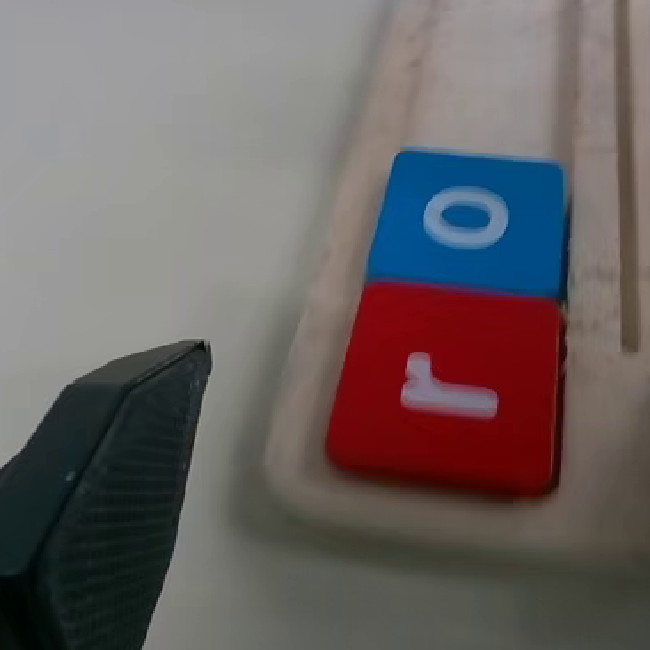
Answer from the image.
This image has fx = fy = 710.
Query: Would the block seen at [448, 377] go between two walls 10 mm apart? Write 1 for yes and 0 for no.
Result: 0
Query: What's the distance from my viewpoint to the block seen at [448, 377]? I need it in millimetres. Just the number.
Result: 99
